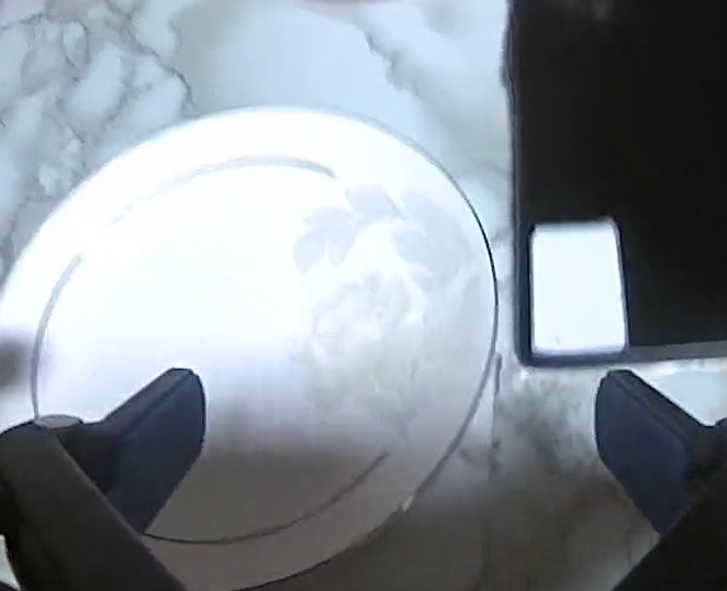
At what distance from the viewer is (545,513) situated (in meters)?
0.203

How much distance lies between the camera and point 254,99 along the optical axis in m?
0.300

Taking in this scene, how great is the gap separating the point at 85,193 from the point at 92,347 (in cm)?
5.7

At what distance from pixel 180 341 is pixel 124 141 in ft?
0.322

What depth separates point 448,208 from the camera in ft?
0.840

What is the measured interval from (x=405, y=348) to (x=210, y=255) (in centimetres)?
7.3

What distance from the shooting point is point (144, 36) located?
0.336m

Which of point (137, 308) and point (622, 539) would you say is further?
point (137, 308)

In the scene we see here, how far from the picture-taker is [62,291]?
26.2 centimetres

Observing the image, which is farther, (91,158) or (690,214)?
(91,158)

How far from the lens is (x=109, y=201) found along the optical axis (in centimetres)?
27.0

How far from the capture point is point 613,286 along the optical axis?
22.2 cm

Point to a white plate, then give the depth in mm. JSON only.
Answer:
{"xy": [257, 324], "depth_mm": 249}

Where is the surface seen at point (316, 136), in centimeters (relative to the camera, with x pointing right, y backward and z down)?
(-1.6, -27.9, -5.5)

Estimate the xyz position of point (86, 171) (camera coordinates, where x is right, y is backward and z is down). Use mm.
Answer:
(-107, -301, -46)

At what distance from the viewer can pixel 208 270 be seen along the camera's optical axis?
0.854ft

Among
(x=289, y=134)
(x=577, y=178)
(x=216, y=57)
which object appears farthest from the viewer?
(x=216, y=57)

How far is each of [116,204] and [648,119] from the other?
180 mm
